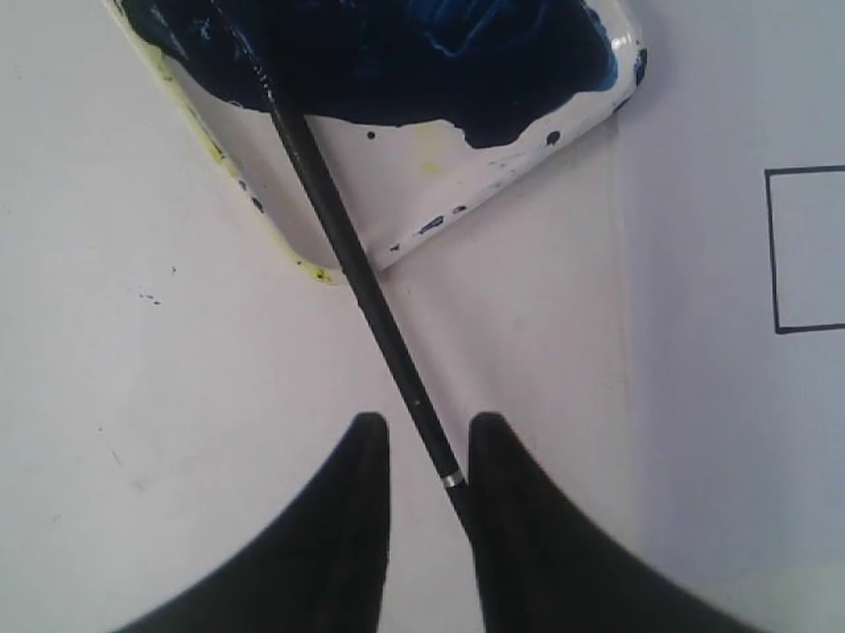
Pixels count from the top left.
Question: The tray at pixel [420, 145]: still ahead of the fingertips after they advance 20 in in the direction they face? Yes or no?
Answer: no

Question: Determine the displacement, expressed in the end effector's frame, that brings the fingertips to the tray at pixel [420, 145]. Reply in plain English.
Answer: The hand-frame displacement from the fingertips to the tray at pixel [420, 145] is 0.1 in to the left, 1.1 in up and 7.9 in forward.

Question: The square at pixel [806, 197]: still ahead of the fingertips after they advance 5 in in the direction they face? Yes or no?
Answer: yes

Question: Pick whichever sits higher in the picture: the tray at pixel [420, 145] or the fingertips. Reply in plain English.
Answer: In the picture, the tray at pixel [420, 145] appears higher than the fingertips.

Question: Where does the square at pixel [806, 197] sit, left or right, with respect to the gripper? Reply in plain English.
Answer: Aligning the TCP with the square at pixel [806, 197] requires a shift to the right.

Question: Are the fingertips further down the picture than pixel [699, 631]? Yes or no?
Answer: No.

